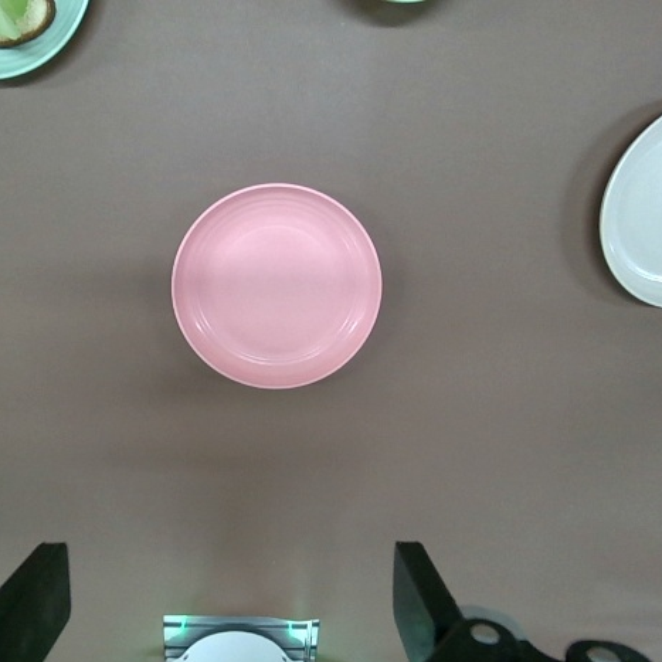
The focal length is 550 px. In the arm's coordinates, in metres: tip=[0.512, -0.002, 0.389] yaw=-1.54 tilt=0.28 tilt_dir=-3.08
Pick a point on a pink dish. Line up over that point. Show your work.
Pink dish: at (275, 284)
Spot straight below the gripper: (251, 265)
Gap right in the picture ≈ 0.023 m
Gap up in the picture ≈ -0.019 m
Picture right, in the arm's axes = (cos(yaw), sin(yaw)) = (cos(-1.54), sin(-1.54)) = (0.031, -1.000)
Picture up, in the arm's axes = (-sin(yaw), cos(yaw)) = (1.000, 0.031)
Move = gap right × picture right + gap up × picture up = 0.023 × (0.031, -1.000) + (-0.019) × (1.000, 0.031) = (-0.018, -0.024) m
Target = tip + move = (0.512, -0.002) + (-0.018, -0.024) = (0.494, -0.026) m
Distance to move = √((-0.018)² + (-0.024)²) = 0.030 m
Lined up before moving (within 0.02 m)? 0.030 ≥ 0.02, so no
